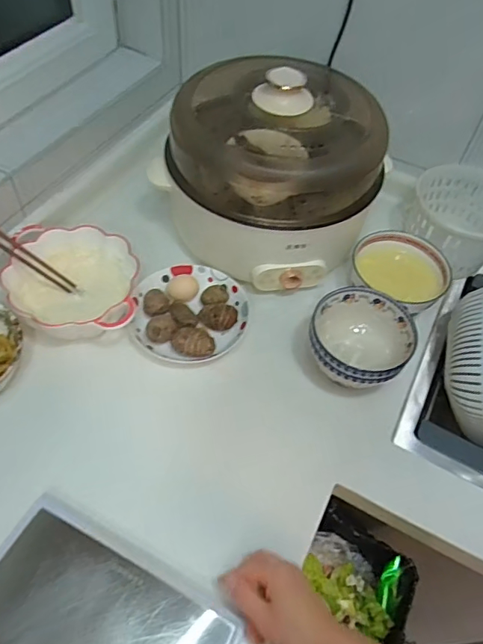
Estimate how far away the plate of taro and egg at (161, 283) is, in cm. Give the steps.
Endpoints: (128, 326), (247, 325)
Actual span ≈ 18.3 cm
Apparent span = √((247 - 128)² + (326 - 325)²) = 119 px
Focal length ≈ 490 px
Distance = focal length · actual span / apparent span = 490 · 18.3 / 119 = 75.4 cm
